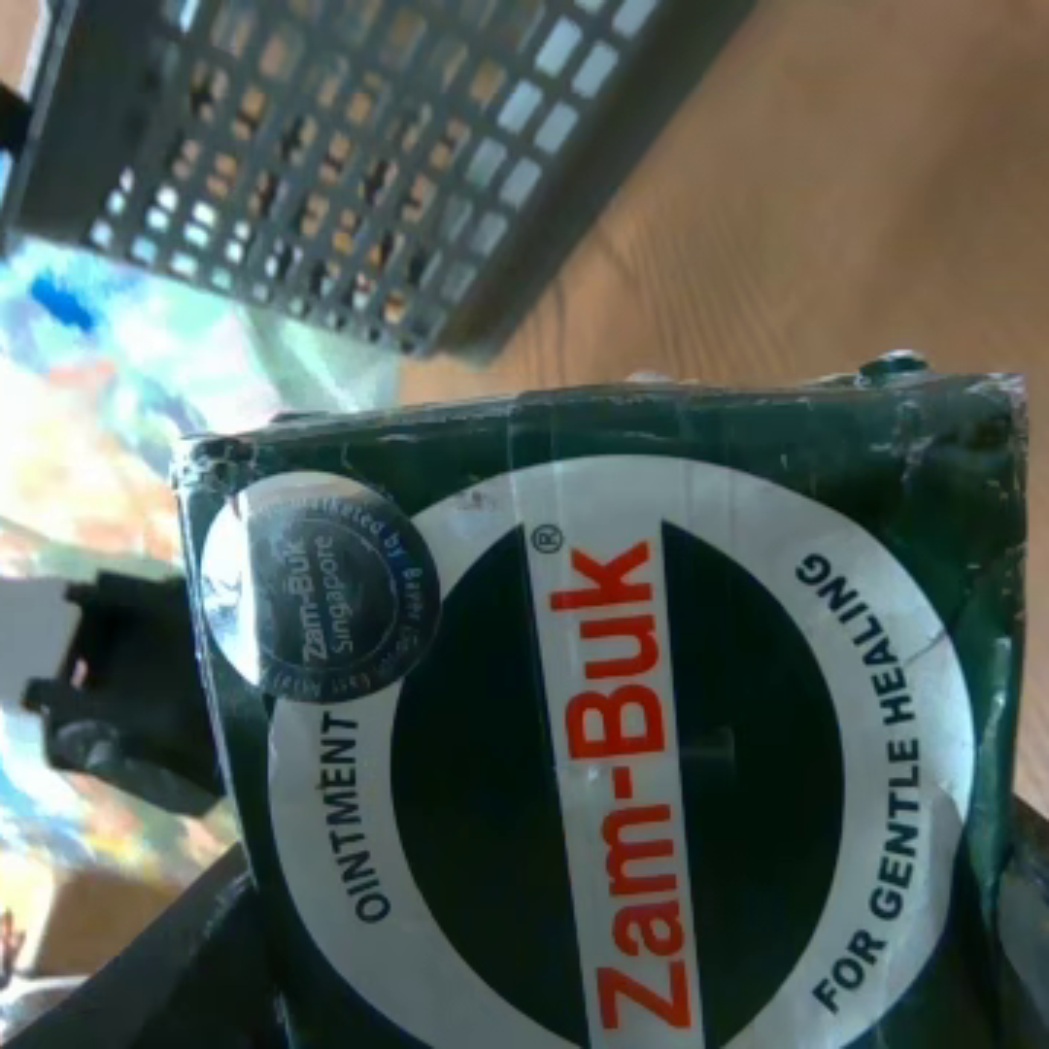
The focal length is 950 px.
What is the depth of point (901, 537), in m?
0.068
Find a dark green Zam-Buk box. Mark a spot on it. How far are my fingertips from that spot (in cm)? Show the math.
Where the fingertips would meet: pixel (598, 867), depth ≈ 9.5 cm
Dark green Zam-Buk box: pixel (613, 622), depth ≈ 6.9 cm
Forward = object depth − fingertip depth = 6.9 − 9.5 = -2.6 cm
Right of the fingertips ≈ 0.1 cm
Down from the fingertips ≈ -2.7 cm
Straight-line distance = √(forward² + right² + down²) = √((-2.6)² + 0.1² + (-2.7)²) = 3.7 cm
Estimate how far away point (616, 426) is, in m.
0.067
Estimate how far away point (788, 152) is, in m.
0.390
